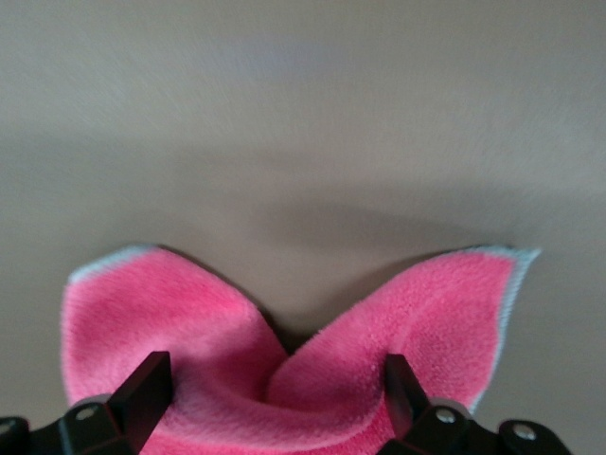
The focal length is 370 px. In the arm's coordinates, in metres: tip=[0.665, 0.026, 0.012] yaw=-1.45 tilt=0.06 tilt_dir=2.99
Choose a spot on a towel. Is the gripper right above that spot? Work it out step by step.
Towel: pixel (285, 380)
Going straight down, the gripper lands at: (281, 362)
Offset right in the picture ≈ 0.003 m
Offset up in the picture ≈ -0.003 m
Picture right, in the arm's axes = (cos(yaw), sin(yaw)) = (cos(-1.45), sin(-1.45)) = (0.121, -0.993)
Picture up, in the arm's axes = (-sin(yaw), cos(yaw)) = (0.993, 0.121)
Move = offset right · picture right + offset up · picture up = 0.003 · (0.121, -0.993) + (-0.003) · (0.993, 0.121) = (-0.003, -0.003) m
New position = tip + move = (0.665, 0.026) + (-0.003, -0.003) = (0.662, 0.023) m
Distance to move = √((-0.003)² + (-0.003)²) = 0.004 m
Lined up (within 0.02 m)? 0.004 < 0.02, so yes
